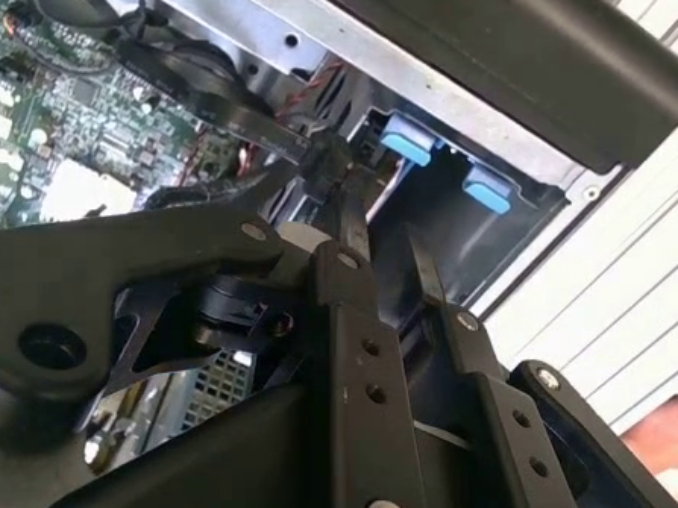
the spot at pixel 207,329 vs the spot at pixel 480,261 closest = The spot at pixel 207,329.
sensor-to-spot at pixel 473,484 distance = 3.5 inches.
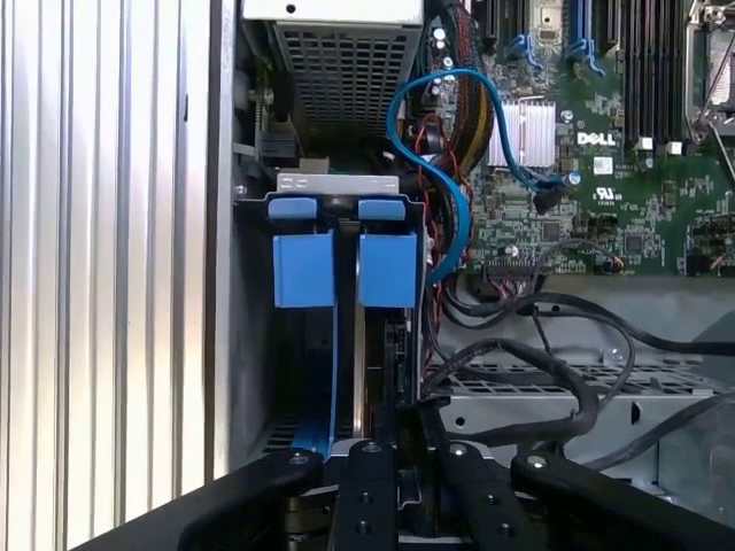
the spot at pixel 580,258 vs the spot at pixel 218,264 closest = The spot at pixel 218,264.
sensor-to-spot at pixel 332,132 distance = 10.5 inches.
